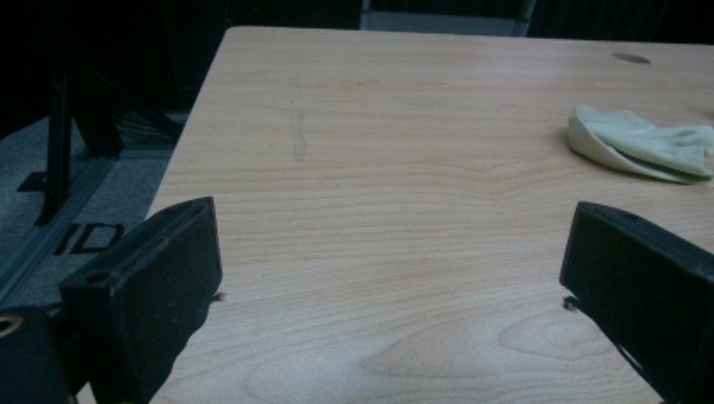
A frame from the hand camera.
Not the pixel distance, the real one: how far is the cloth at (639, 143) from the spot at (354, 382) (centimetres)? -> 27.2
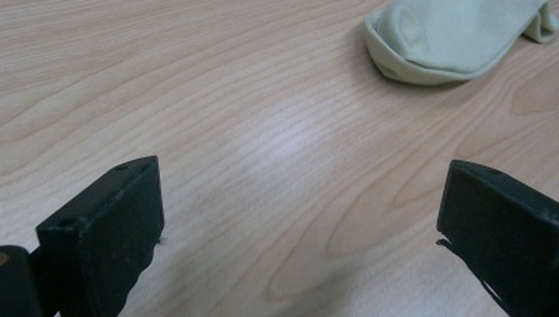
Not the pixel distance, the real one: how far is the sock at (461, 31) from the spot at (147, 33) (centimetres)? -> 19.9
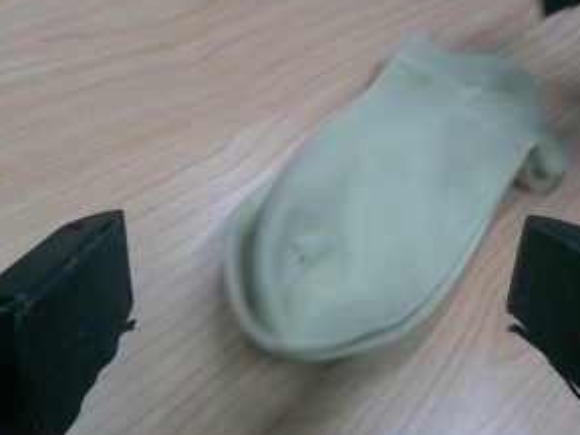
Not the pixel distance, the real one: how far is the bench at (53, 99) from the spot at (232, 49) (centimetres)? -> 8.8
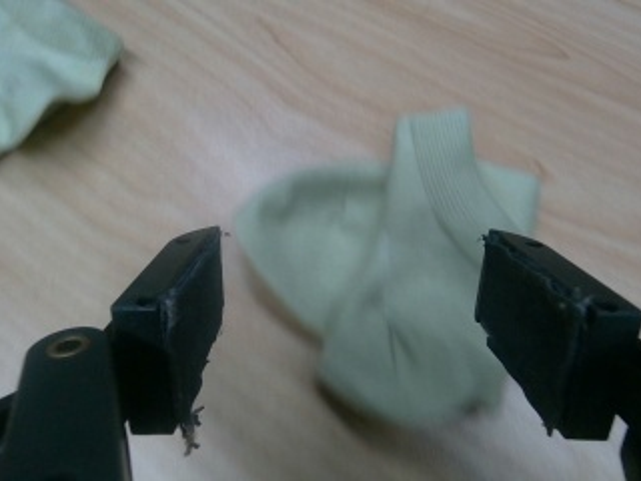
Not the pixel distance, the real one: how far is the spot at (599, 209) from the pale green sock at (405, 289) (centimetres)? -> 9.1
